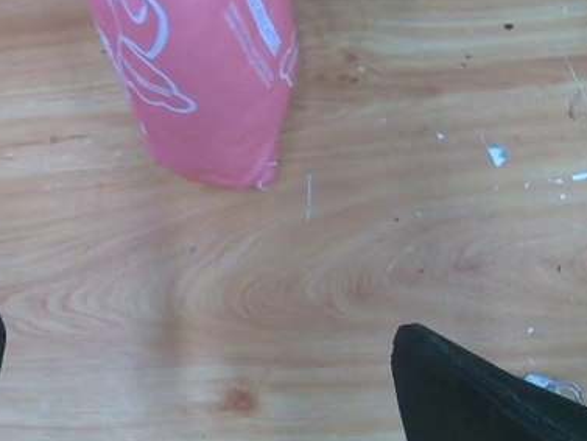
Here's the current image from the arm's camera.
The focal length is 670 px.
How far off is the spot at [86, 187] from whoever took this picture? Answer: ~12.8 inches
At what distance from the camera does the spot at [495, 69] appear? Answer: ~13.8 inches
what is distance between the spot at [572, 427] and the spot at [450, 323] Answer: ~9.7 inches
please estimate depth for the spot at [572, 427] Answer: ~3.6 inches
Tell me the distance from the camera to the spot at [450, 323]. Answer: ~13.2 inches
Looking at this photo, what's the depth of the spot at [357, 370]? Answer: ~12.9 inches
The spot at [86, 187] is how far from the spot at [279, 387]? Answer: ~5.4 inches
